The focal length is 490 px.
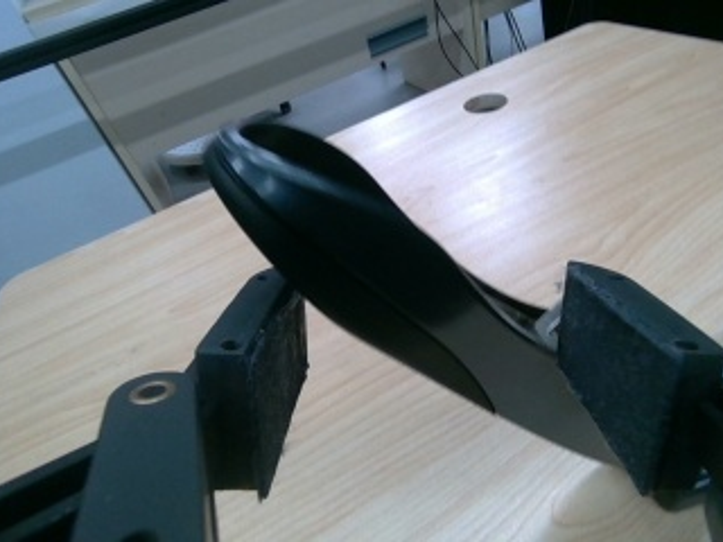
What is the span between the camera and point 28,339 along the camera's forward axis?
0.436 meters

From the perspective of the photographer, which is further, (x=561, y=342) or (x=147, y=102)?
(x=147, y=102)

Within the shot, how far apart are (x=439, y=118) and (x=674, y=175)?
0.256 metres

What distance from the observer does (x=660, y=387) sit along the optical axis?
70 mm

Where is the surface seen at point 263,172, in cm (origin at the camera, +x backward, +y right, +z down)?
(-7.8, -1.5, -1.5)

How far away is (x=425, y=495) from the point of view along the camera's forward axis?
0.812ft

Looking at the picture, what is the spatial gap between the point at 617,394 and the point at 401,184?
403 millimetres

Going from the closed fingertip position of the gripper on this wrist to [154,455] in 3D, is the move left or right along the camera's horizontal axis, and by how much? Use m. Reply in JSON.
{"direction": "left", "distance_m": 0.038}

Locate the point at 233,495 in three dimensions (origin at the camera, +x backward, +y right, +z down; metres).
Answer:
(-0.276, -0.071, 0.125)

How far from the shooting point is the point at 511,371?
0.377 feet

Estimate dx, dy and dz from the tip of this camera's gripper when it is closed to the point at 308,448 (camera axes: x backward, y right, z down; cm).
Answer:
(-17.3, -4.5, 9.6)

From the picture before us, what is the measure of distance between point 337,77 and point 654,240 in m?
1.378

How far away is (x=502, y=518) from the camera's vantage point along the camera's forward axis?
22.9 cm

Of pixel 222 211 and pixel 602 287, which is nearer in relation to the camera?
pixel 602 287

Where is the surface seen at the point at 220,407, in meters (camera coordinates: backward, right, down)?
(-0.073, -0.021, 0.020)

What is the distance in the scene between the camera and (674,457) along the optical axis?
0.071 meters

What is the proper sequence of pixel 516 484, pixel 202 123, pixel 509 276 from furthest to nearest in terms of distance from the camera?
pixel 202 123 → pixel 509 276 → pixel 516 484

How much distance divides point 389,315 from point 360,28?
158.0 cm

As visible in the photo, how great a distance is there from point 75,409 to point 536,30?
1.852m

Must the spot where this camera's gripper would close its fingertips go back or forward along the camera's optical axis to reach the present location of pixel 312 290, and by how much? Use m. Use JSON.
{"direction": "back", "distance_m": 0.027}

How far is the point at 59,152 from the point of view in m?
1.272

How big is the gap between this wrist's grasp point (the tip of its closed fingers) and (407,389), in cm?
19.6

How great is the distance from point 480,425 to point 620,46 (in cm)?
53.6

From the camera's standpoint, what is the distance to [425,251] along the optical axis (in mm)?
85

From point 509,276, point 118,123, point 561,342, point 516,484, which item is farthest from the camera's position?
point 118,123

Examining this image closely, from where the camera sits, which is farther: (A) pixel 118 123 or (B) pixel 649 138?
(A) pixel 118 123

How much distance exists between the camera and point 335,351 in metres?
0.336
